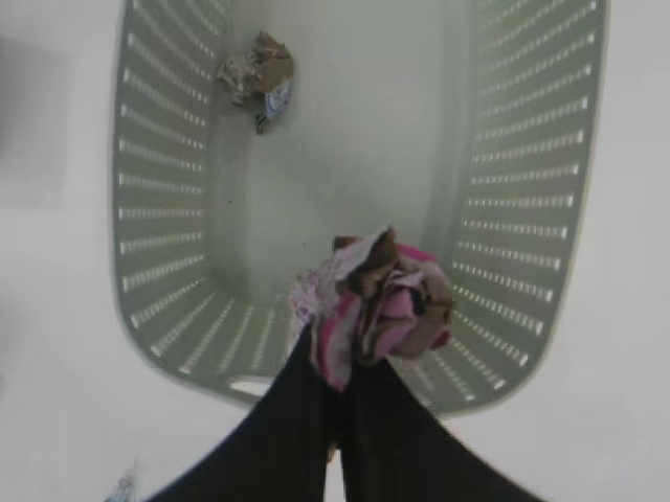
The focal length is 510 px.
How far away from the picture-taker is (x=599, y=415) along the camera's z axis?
0.891ft

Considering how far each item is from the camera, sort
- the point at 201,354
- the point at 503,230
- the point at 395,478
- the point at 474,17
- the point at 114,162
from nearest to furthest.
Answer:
the point at 395,478
the point at 114,162
the point at 201,354
the point at 503,230
the point at 474,17

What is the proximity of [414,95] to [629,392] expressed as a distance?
0.19 metres

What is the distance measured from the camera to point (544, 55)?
20.5 centimetres

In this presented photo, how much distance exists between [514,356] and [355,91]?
0.472ft

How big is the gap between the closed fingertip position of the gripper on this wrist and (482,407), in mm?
81

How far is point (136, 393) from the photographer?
25.4 cm

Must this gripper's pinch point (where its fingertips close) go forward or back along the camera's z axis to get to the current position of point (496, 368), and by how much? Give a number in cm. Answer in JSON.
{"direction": "forward", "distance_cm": 6.5}

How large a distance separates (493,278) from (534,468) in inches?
4.82

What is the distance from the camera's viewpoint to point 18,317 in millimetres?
249

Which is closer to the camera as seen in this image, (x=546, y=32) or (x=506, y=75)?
(x=546, y=32)

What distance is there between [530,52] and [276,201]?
0.13m

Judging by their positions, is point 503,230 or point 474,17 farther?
point 474,17

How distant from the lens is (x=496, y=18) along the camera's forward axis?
0.775ft

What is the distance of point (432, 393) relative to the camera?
182 mm

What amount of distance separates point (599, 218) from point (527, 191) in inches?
3.35

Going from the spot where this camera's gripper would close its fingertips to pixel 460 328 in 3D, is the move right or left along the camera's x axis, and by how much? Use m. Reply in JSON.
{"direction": "right", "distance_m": 0.055}

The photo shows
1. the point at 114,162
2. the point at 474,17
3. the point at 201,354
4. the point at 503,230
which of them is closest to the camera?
the point at 114,162

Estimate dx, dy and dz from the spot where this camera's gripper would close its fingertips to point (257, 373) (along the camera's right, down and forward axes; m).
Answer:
(-0.027, 0.025, 0.061)

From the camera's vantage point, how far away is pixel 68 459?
25.2cm

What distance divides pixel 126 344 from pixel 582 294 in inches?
9.15

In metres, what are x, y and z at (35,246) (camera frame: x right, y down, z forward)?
(-0.145, 0.007, 0.249)

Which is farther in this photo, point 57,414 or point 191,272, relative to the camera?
point 57,414

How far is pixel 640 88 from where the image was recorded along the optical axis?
0.874 ft

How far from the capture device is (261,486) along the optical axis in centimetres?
6.1

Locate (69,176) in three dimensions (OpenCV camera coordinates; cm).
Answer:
(-12.8, -2.7, 24.9)

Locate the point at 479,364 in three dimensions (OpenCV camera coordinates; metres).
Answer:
(0.054, 0.050, 0.194)
